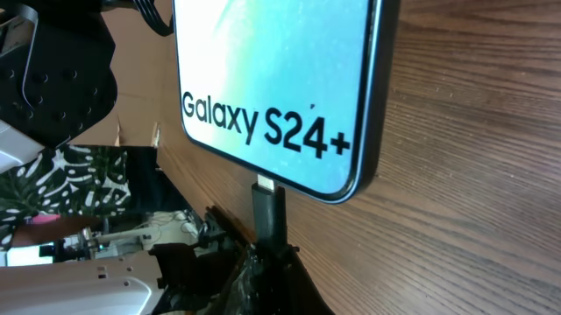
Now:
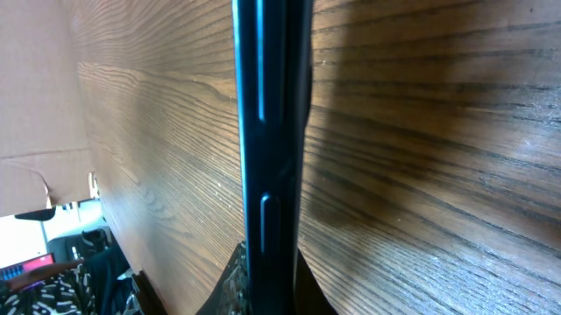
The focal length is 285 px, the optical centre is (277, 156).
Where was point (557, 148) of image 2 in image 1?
out of view
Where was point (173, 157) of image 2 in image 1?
hidden
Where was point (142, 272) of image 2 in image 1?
[214, 206]
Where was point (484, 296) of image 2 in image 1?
out of view
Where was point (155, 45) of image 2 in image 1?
out of view
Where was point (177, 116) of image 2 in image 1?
hidden
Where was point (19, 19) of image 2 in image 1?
out of view
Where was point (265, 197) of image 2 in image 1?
moved
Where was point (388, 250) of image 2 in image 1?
out of view
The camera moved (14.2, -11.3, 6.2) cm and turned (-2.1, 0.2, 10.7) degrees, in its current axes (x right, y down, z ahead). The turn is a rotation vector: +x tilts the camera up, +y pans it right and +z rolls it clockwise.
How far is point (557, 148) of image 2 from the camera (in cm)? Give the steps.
In image 1: out of view, so can't triangulate
Estimated depth ≈ 7.8 cm
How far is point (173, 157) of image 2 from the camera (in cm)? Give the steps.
In image 1: hidden, so can't triangulate
Estimated depth ≈ 30.4 cm
